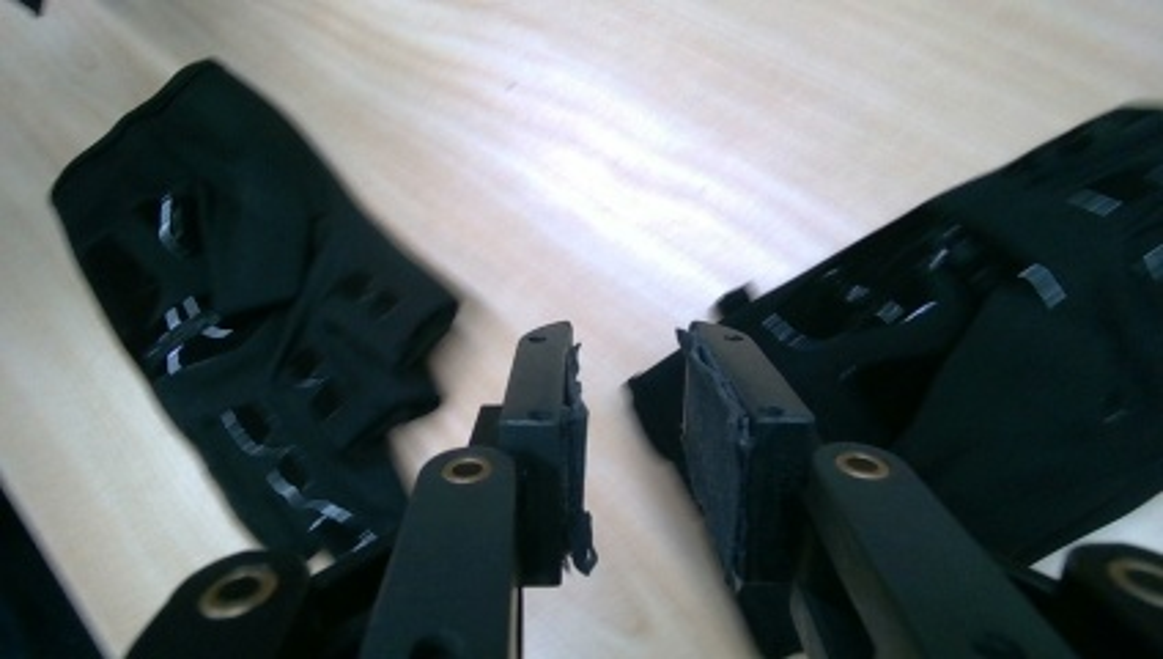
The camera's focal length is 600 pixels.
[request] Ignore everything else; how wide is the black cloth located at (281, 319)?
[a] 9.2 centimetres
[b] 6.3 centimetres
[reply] [a] 9.2 centimetres
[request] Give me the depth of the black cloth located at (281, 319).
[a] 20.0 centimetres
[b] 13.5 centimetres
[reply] [a] 20.0 centimetres
